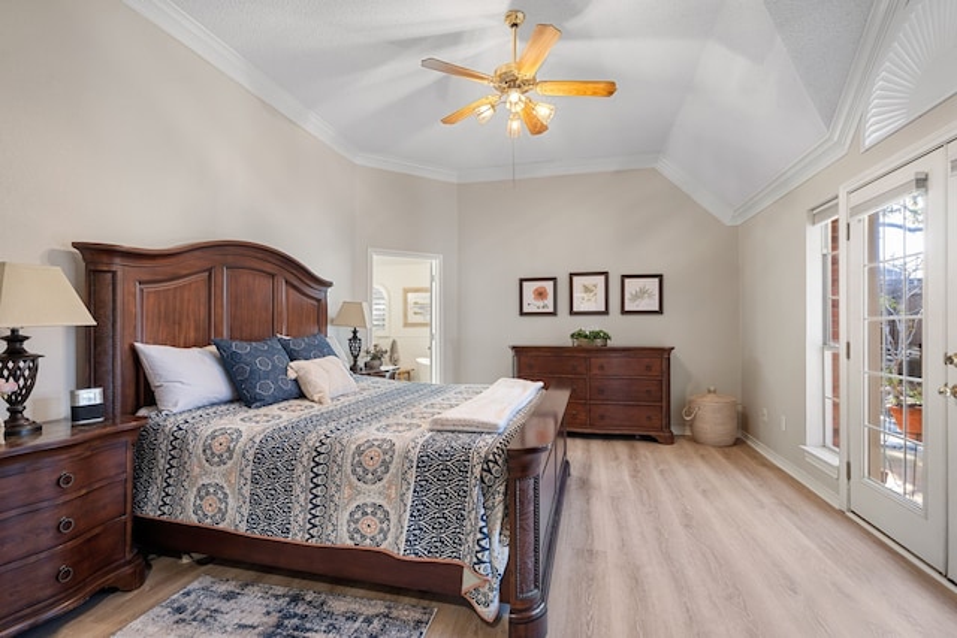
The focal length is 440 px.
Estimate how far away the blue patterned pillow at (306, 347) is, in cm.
311.8
